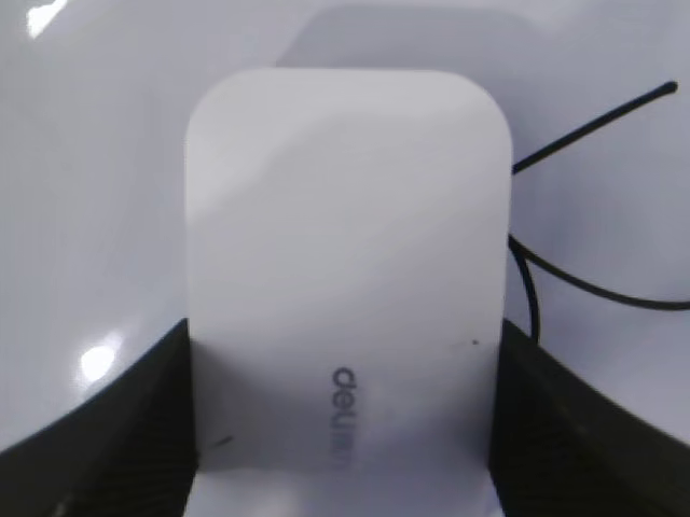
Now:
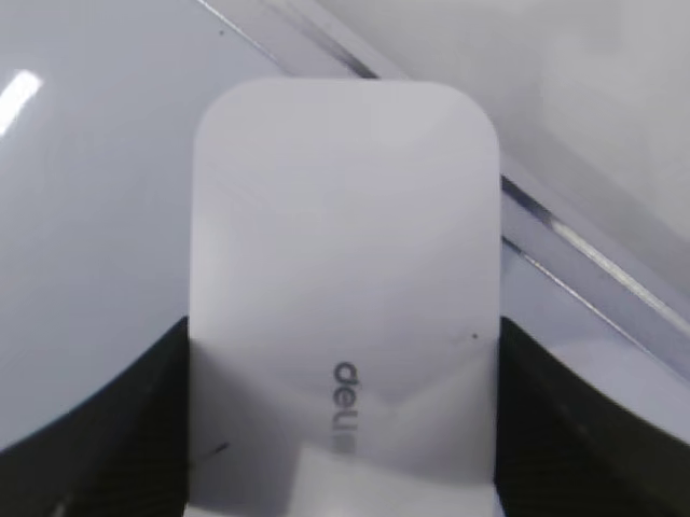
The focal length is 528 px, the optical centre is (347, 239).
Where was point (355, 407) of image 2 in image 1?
moved
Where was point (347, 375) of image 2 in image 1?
moved
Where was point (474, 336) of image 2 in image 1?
moved
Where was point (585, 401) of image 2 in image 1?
on the gripper
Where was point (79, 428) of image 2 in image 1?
on the gripper
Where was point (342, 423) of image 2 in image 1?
moved
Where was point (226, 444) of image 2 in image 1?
moved
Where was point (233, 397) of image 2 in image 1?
moved
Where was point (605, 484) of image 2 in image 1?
on the gripper
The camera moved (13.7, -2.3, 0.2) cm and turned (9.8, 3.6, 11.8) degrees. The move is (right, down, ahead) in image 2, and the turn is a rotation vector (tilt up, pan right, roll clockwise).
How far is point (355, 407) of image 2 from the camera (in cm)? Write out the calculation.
Same point in image 1: it moved, so can't triangulate
Estimated depth: about 10.8 cm
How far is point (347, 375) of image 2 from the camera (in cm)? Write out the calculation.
Same point in image 1: it moved, so can't triangulate
Estimated depth: about 10.8 cm
